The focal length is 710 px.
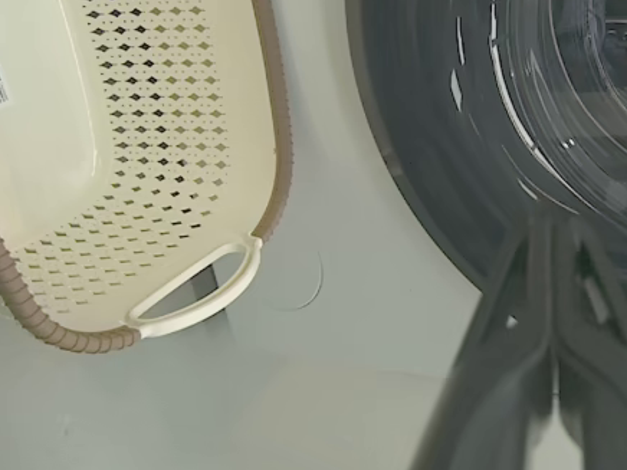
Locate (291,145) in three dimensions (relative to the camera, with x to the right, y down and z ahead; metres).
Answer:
(-0.014, -0.063, 0.525)

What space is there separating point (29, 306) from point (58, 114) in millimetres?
199

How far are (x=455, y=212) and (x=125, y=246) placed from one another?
0.21m

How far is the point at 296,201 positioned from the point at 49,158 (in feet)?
0.54

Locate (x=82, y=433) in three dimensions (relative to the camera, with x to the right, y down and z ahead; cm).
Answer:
(-15.9, 14.3, 60.0)

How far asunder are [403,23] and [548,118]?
117mm

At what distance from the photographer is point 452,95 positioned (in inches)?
16.92

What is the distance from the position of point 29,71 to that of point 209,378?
322mm

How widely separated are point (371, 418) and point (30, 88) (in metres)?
0.65

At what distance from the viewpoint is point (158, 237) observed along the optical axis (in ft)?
1.69

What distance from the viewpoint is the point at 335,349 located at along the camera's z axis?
627 mm

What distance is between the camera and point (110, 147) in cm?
56.6

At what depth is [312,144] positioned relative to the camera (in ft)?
1.75

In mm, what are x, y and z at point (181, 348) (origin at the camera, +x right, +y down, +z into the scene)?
(-106, 96, 681)

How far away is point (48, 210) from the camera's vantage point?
543 mm

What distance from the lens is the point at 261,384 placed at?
787mm

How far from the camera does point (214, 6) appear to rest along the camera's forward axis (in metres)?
0.49

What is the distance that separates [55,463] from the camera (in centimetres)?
58.2
